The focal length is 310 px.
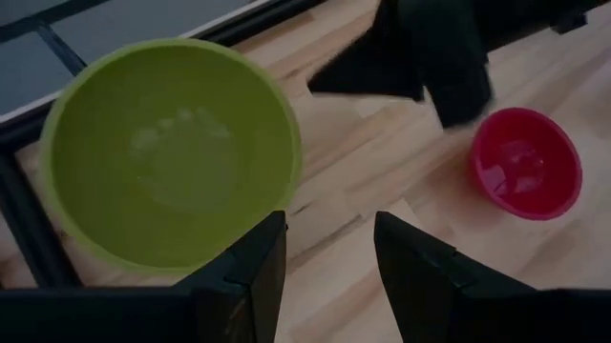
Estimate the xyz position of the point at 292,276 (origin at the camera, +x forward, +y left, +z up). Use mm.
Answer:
(311, 15, -103)

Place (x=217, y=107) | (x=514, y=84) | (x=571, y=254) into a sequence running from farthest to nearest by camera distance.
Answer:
1. (x=514, y=84)
2. (x=571, y=254)
3. (x=217, y=107)

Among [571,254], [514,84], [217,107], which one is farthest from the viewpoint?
[514,84]

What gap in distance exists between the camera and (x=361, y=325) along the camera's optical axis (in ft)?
1.004

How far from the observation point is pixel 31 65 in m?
0.346

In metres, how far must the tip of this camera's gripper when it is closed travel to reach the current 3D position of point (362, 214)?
0.231

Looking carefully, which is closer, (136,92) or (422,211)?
(136,92)

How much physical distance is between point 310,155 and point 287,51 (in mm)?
133

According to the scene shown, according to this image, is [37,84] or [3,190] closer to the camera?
[3,190]

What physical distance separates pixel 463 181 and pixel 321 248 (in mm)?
184

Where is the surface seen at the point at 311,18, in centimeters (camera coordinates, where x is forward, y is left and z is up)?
(38.8, -0.5, 19.7)

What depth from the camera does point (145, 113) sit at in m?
0.300

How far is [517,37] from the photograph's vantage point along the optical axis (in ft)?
0.555

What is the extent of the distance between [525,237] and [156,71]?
42.5 centimetres

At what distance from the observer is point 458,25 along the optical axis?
0.389 ft

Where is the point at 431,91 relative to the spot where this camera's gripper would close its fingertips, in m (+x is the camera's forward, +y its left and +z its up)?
(0.024, -0.043, 0.055)

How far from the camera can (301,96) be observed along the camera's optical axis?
1.183 feet

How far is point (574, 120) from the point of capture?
0.396 metres

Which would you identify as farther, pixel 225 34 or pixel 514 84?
pixel 514 84

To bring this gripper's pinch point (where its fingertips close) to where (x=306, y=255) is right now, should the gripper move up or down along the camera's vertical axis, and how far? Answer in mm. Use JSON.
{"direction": "down", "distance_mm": 65}

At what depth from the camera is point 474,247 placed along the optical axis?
33.9 cm

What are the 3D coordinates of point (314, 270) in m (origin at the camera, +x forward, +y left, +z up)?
(0.315, -0.007, -0.098)

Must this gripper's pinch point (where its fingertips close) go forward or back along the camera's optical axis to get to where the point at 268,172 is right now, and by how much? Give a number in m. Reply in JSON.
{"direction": "forward", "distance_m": 0.197}

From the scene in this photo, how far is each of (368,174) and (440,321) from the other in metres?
0.284

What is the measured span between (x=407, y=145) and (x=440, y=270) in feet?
1.021

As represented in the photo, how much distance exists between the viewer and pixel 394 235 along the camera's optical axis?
0.290 feet

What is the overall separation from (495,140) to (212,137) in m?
0.315
